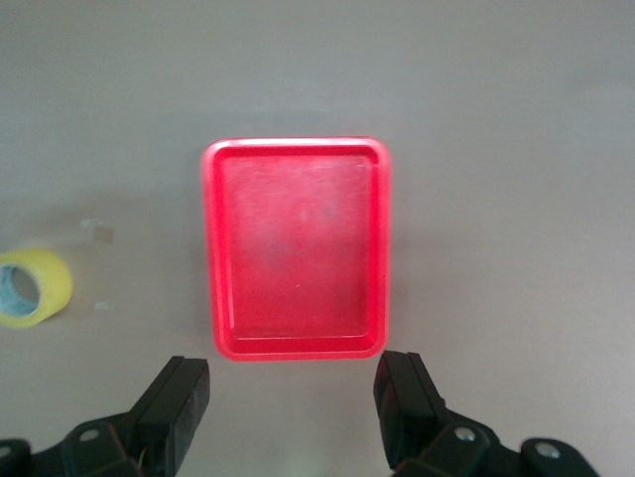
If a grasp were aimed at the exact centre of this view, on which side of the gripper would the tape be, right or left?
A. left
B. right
A. left
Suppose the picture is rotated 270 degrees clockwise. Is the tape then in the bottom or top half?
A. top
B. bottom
B. bottom
